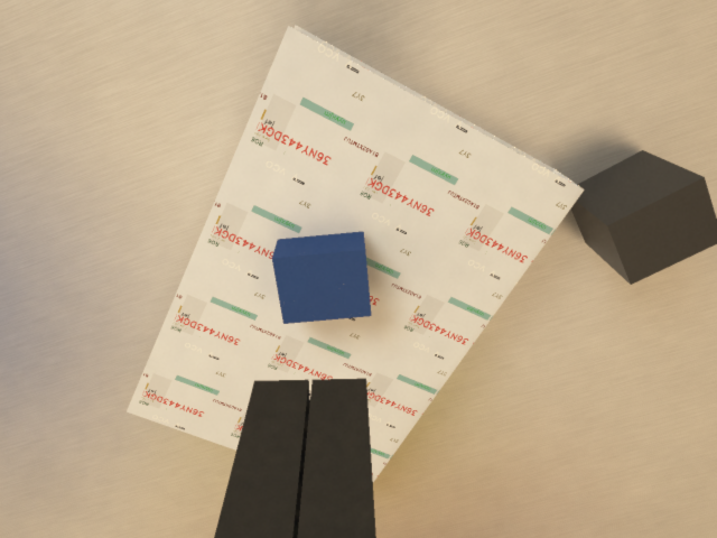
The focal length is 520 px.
* **finger alignment to the block at x=645, y=215:** Right 143 mm, up 7 mm.
* **the book up/down from approach axis (gripper frame):** Up 22 mm.
* **the block at x=322, y=277 vs pixel x=623, y=308 gripper proximity:** The block at x=322, y=277.
* **left or right from the jaws to pixel x=150, y=281:** Left.
